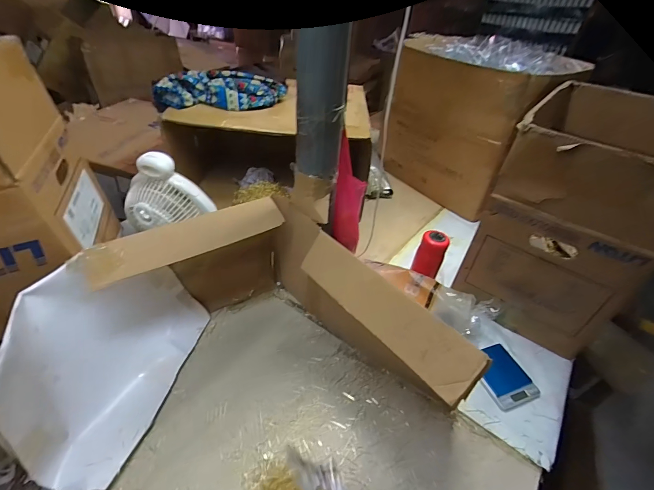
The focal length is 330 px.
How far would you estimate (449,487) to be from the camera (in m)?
0.568

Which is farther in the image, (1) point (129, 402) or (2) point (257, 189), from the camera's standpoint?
(2) point (257, 189)

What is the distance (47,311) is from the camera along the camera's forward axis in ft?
1.905

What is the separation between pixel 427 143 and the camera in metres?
1.300

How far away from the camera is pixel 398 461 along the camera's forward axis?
0.595m

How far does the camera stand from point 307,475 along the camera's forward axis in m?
0.418

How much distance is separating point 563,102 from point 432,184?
0.485 meters

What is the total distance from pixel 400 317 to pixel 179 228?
0.440 meters

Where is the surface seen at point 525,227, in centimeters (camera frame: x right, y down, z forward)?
(42.0, -3.6, 70.0)

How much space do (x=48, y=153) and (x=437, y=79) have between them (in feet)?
3.766

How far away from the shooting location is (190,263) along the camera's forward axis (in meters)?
0.780

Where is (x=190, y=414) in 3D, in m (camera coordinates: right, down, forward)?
(-0.258, 0.322, 0.628)

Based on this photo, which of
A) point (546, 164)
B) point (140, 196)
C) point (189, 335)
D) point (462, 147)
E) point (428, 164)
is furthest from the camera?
point (428, 164)

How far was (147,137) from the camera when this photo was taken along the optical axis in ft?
4.489

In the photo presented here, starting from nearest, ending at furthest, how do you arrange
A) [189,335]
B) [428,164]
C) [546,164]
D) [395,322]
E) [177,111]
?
[395,322] → [546,164] → [189,335] → [177,111] → [428,164]

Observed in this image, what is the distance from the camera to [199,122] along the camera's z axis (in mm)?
992

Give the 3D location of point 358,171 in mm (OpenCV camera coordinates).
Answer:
(103, -240, 1080)

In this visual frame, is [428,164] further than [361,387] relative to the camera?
Yes

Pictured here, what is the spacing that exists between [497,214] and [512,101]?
18.83 inches

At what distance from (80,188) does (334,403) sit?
0.717 meters

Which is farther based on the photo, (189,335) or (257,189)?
(257,189)

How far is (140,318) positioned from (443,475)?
0.654 meters

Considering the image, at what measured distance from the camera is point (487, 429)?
64.3cm
